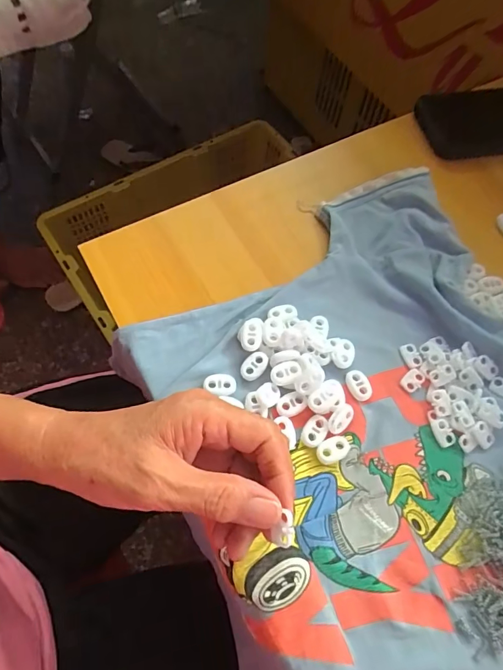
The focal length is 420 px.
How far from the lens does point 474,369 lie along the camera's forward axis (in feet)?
1.00

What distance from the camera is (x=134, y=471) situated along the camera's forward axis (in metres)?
0.20

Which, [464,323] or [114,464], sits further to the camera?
[464,323]

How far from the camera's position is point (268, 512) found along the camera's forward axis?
21.1cm

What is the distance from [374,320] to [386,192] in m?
0.13

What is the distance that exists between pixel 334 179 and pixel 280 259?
0.10 m

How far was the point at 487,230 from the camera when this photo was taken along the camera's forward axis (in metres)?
0.36

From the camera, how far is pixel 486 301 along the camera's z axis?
33.3 centimetres

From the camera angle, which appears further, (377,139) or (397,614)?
(377,139)

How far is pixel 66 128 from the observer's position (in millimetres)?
1116

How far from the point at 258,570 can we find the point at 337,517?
2.27 inches

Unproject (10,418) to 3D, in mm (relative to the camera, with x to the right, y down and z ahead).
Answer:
(-134, 46, 233)

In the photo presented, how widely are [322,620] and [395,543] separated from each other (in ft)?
0.21

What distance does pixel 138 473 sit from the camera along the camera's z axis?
204 mm

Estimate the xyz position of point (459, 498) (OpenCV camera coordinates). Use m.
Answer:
(0.136, 0.107, 0.275)

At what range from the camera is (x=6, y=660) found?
27.4cm

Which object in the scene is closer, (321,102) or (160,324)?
(160,324)

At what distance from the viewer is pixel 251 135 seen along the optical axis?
792mm

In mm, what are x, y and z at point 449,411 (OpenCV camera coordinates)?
(139, 53, 295)

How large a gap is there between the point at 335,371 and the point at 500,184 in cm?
25.3

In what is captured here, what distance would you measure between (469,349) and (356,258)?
0.360ft

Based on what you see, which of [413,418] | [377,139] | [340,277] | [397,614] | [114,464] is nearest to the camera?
[114,464]

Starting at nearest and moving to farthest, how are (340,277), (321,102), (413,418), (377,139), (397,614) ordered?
(397,614) → (413,418) → (340,277) → (377,139) → (321,102)
